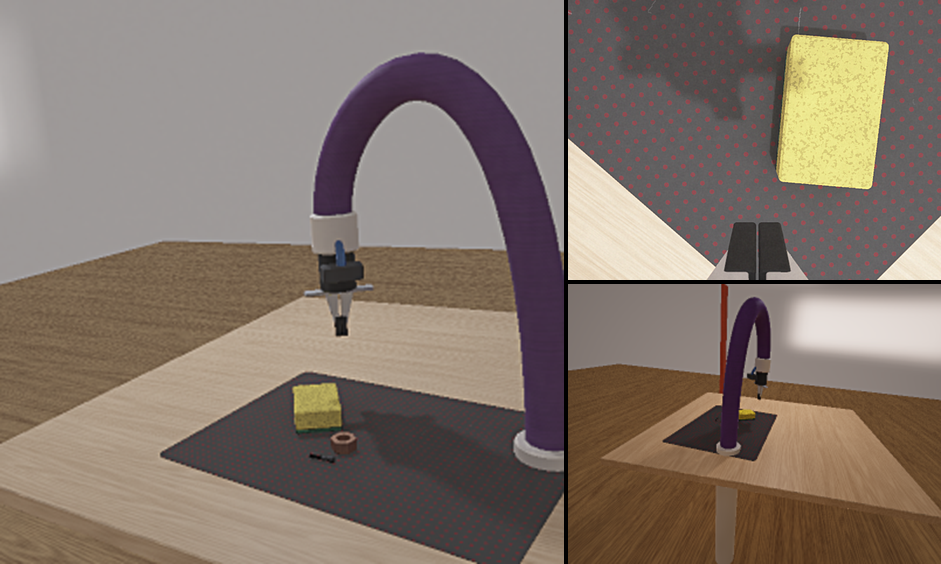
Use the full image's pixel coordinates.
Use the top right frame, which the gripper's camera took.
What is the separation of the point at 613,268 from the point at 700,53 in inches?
8.30

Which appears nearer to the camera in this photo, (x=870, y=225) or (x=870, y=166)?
(x=870, y=166)

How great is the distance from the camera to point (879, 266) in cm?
22.3

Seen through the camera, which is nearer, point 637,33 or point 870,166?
point 870,166

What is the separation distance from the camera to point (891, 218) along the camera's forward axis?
0.722ft

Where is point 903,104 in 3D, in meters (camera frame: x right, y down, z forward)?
(0.129, -0.030, 0.213)

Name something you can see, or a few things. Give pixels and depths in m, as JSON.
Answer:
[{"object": "sponge", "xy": [831, 111], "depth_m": 0.179}]

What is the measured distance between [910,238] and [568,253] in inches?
12.27

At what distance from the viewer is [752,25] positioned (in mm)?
210

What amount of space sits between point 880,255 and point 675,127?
21.6 centimetres

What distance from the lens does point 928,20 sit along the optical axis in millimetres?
207

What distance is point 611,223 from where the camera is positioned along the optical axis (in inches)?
8.86

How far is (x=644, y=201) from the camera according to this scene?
222 millimetres

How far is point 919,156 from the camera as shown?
216mm

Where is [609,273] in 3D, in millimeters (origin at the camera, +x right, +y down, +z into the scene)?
(-134, 123, 228)

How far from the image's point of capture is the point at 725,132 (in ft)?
0.710

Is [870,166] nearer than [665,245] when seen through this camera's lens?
Yes

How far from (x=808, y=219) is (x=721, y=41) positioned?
174 mm
